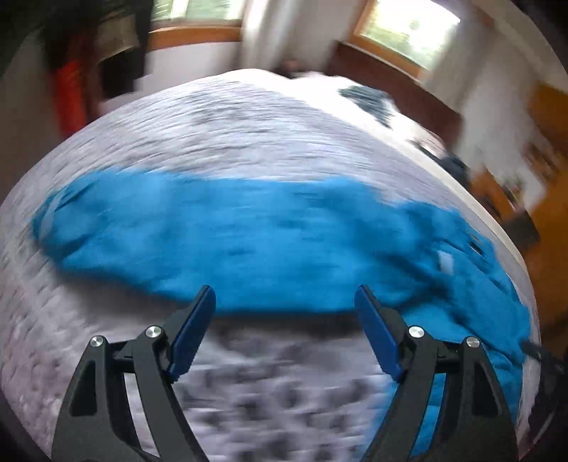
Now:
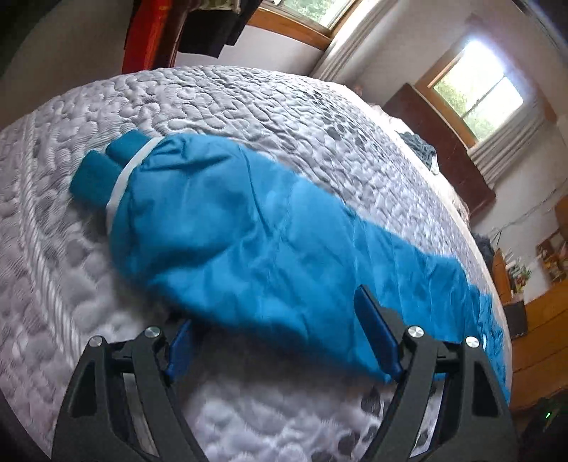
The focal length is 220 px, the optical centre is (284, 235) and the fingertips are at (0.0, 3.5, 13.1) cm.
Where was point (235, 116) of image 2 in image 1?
[115, 149]
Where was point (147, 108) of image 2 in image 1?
[60, 173]
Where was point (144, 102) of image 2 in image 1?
[59, 169]
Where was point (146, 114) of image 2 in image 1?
[60, 178]
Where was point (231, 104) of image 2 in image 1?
[112, 142]
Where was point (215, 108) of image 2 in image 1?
[100, 151]
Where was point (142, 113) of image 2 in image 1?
[58, 178]
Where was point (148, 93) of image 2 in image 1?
[60, 162]
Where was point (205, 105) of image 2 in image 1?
[94, 152]
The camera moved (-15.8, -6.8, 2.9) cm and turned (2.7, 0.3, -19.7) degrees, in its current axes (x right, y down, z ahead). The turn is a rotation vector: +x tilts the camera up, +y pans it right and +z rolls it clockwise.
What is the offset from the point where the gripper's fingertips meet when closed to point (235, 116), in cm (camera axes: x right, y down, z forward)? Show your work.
Same point in image 1: (115, 149)
Lens distortion: too large to triangulate
Depth by eye ≈ 24.0 cm
Right of the camera ≈ -6.0 cm
Down from the camera ≈ -14.6 cm
From the fingertips = (right, down, depth) − fingertips = (-6.0, -14.6, 24.0) − (0.0, 3.5, 13.1) = (-6.0, -18.1, 10.9) cm
Between the fingers? no
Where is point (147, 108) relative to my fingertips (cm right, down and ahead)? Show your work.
Same point in image 1: (60, 173)
Lens distortion: too large to triangulate
Depth by eye ≈ 17.0 cm
Right of the camera ≈ -14.4 cm
Down from the camera ≈ -13.4 cm
From the fingertips = (right, down, depth) − fingertips = (-14.4, -13.4, 17.0) − (0.0, 3.5, 13.1) = (-14.4, -16.9, 3.9) cm
Between the fingers? no
